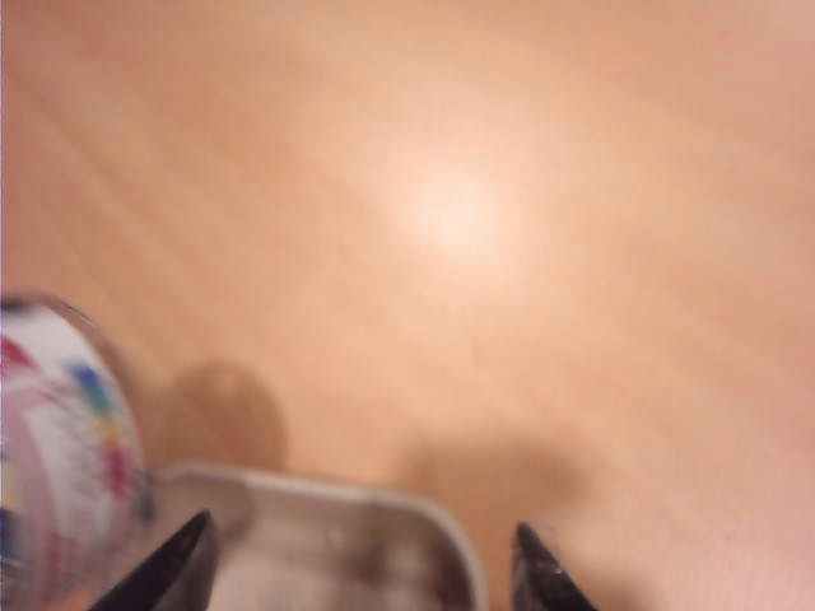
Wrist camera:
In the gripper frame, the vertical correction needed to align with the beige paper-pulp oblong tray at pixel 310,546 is 164 mm down.
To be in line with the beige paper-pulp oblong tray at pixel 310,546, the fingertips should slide 44 mm left.
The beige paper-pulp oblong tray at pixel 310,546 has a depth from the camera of 279 mm.
